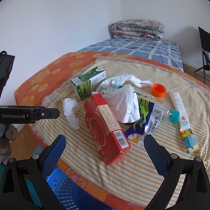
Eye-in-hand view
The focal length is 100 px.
10 centimeters — is the limp white plastic bag @ (123, 103) closer than that to the camera? True or false?
False
distance from camera to the flat red cardboard box @ (105, 127)? No need to be exact.
16 centimeters
I'm checking: pixel (73, 159) further than 40 centimeters from the camera? True or false?
False
distance the slick blue-and-white foil sachet @ (146, 119) and the flat red cardboard box @ (105, 127)
No need to be exact.
9 centimeters
Tell me the distance from the camera to the green-and-white drink carton @ (87, 84). No need to be exact.
28 centimeters
